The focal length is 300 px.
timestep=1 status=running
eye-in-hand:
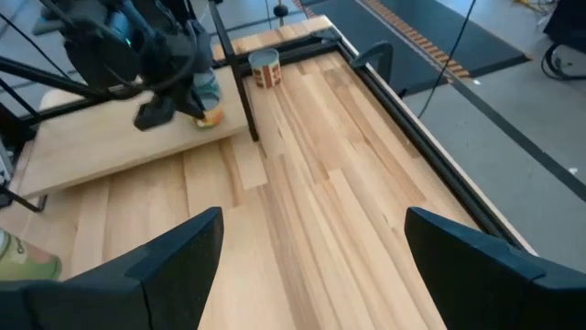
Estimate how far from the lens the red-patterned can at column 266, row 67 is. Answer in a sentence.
The distance from the camera to the red-patterned can at column 266, row 67 is 0.616 m.
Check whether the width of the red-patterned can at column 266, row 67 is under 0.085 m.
yes
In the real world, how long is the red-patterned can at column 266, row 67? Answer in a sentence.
Physically, the red-patterned can at column 266, row 67 is about 0.081 m in length.
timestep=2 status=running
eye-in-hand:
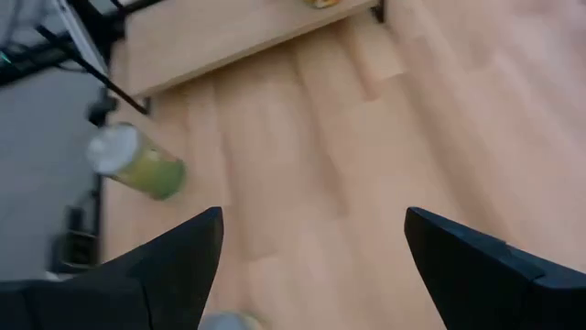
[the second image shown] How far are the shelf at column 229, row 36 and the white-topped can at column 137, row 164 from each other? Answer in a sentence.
The straight-line distance between the shelf at column 229, row 36 and the white-topped can at column 137, row 164 is 0.234 m.
